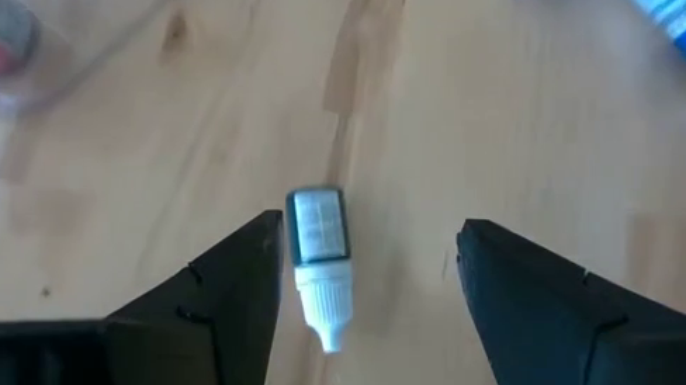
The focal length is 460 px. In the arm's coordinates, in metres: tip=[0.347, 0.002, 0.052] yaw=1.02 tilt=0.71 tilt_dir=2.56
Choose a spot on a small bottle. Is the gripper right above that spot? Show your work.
Small bottle: at (316, 212)
Spot straight below the gripper: (362, 258)
Gap right in the image ≈ -0.015 m
Gap up in the image ≈ 0.011 m
Image right, in the arm's axes = (cos(yaw), sin(yaw)) = (cos(1.02), sin(1.02)) = (0.523, 0.852)
Image up, in the arm's axes = (-sin(yaw), cos(yaw)) = (-0.852, 0.523)
Move = gap right · image right + gap up · image up = -0.015 · (0.523, 0.852) + 0.011 · (-0.852, 0.523) = (-0.017, -0.007) m
Target = tip + move = (0.347, 0.002) + (-0.017, -0.007) = (0.330, -0.005) m
Distance to move = √((-0.017)² + (-0.007)²) = 0.018 m
Lined up (within 0.02 m)? 0.018 < 0.02, so yes
